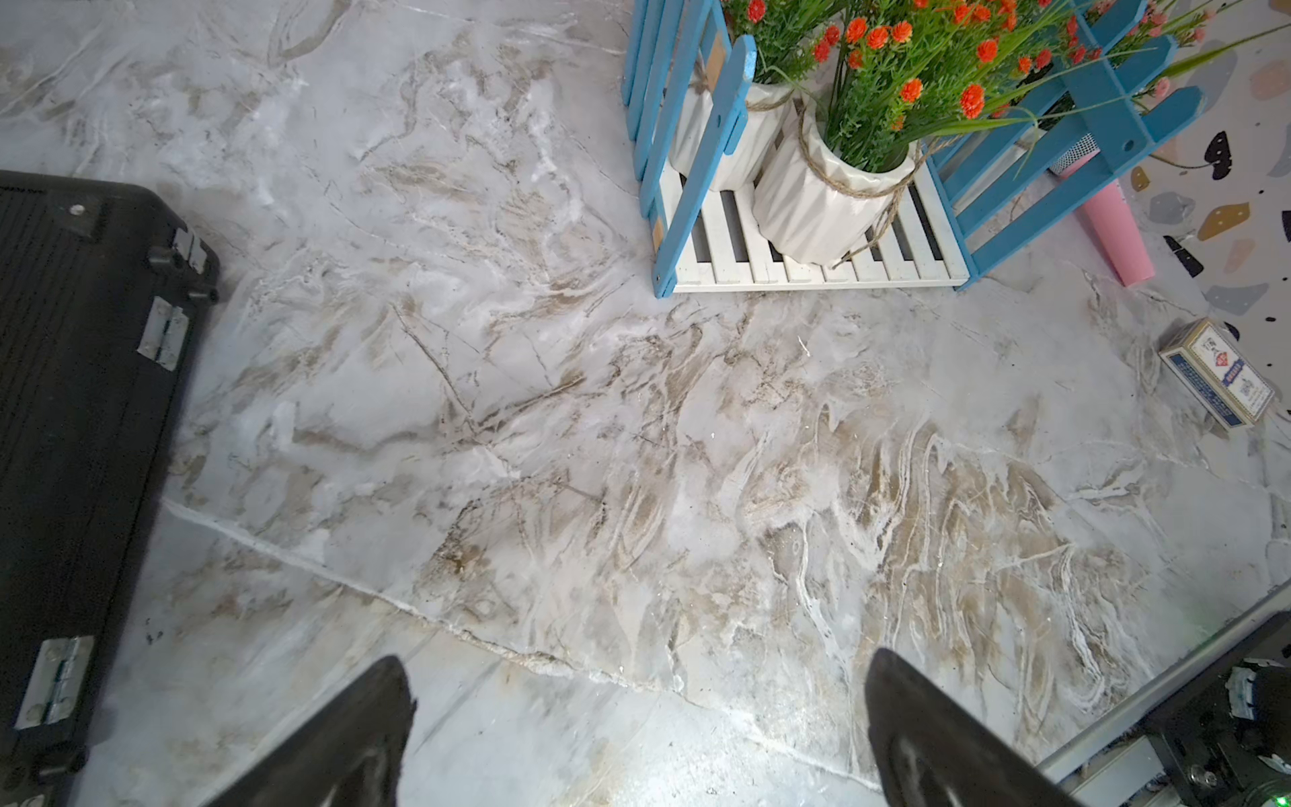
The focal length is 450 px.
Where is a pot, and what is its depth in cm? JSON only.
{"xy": [813, 220], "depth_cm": 31.9}
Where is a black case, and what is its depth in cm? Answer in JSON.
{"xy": [105, 290], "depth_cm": 22.0}
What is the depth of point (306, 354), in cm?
28.5
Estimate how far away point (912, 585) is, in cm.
31.8
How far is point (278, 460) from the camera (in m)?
0.264
